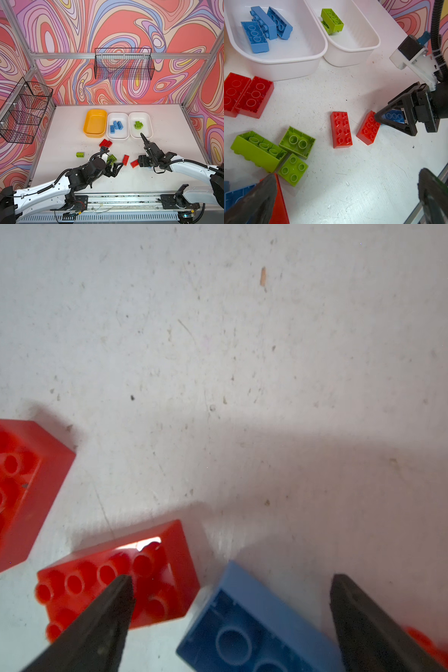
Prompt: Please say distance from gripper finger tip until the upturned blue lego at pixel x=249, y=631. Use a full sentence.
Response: From the fingertips, the distance to the upturned blue lego at pixel x=249, y=631 comes to 15 mm.

